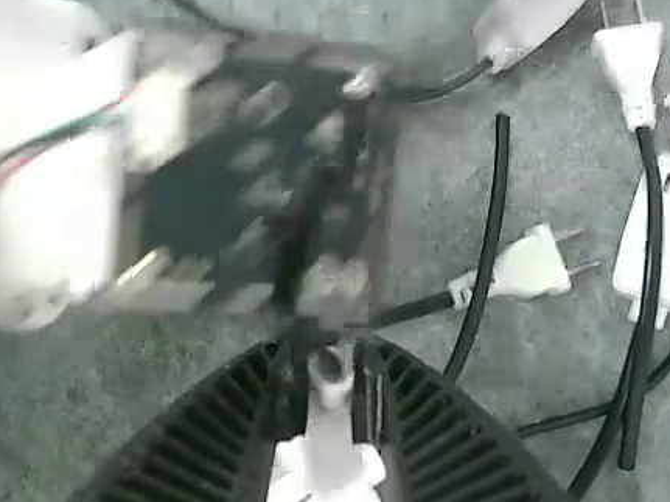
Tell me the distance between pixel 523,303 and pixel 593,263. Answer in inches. Approximately 1.1 in.
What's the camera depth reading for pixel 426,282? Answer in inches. Approximately 9.3 in.
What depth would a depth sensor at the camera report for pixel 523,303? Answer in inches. Approximately 9.5 in.
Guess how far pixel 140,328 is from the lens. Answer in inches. Approximately 9.0 in.
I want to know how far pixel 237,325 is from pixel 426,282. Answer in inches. Approximately 2.5 in.
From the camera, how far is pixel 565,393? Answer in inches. Approximately 9.4 in.
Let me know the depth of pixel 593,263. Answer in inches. Approximately 9.6 in.
